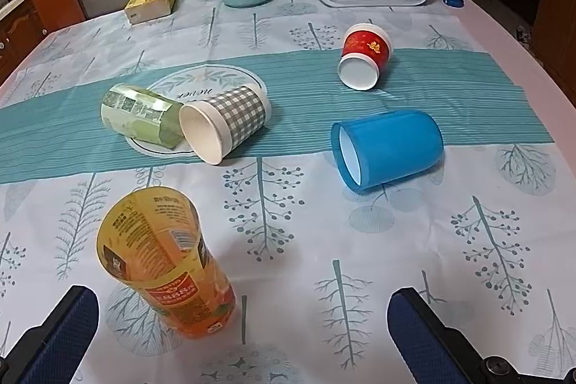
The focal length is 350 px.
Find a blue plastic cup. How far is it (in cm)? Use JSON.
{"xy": [388, 148], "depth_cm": 38.8}
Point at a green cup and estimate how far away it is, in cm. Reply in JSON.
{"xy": [140, 113], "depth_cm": 50.4}
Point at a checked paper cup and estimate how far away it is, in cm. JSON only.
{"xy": [224, 124], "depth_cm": 45.4}
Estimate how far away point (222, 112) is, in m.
0.46
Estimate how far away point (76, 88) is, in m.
0.73
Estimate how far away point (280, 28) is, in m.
0.75
